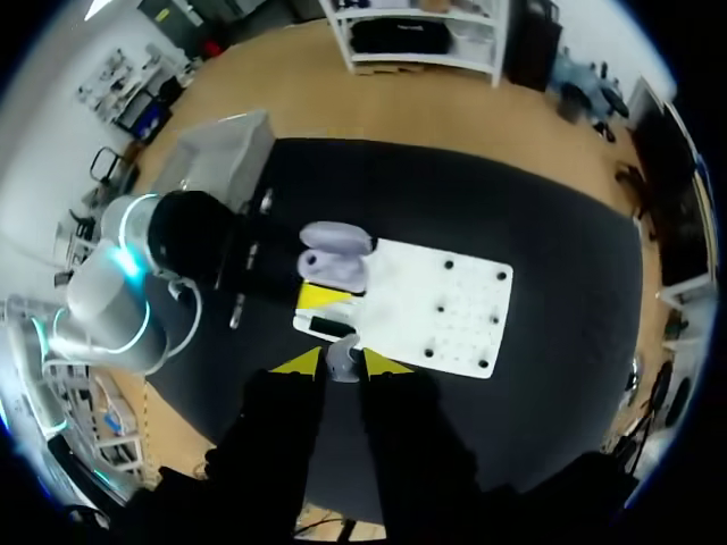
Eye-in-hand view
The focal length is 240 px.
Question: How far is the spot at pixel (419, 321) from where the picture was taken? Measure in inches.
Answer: 12.0

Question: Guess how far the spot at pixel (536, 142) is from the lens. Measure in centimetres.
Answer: 101.5

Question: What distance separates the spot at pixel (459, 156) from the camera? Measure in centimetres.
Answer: 34.9

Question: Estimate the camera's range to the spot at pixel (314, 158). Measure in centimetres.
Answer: 41.8

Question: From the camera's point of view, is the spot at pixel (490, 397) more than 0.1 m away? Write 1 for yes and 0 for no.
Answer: 1

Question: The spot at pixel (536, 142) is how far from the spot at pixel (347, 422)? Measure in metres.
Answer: 1.700

